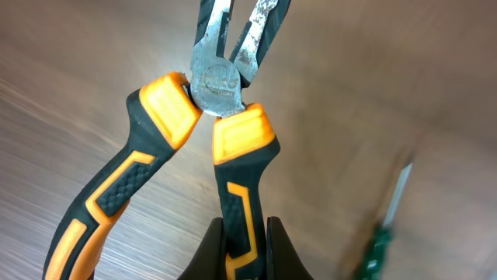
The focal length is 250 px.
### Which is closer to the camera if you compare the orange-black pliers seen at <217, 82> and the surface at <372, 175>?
orange-black pliers seen at <217, 82>

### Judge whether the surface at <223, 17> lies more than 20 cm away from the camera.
no

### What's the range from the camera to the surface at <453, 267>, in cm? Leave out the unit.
20

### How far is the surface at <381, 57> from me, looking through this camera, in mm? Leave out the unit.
202

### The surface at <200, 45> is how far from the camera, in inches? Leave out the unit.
3

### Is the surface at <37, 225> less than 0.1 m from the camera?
no

